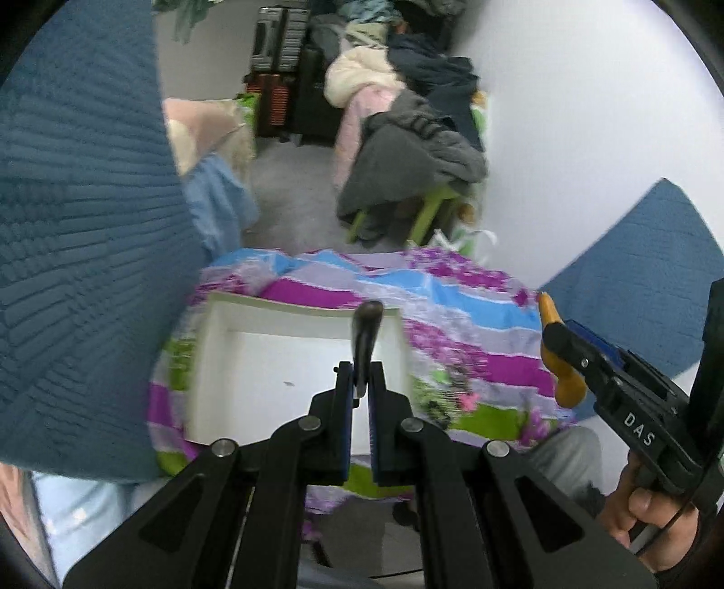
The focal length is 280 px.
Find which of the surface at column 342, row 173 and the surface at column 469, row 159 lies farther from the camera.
The surface at column 342, row 173
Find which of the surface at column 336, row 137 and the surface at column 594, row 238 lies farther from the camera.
The surface at column 336, row 137
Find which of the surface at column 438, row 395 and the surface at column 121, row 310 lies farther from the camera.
The surface at column 438, row 395
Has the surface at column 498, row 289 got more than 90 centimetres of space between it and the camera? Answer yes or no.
No
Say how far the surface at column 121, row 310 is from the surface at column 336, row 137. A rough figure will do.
149 centimetres
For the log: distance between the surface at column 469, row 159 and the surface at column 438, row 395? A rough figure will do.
62 centimetres
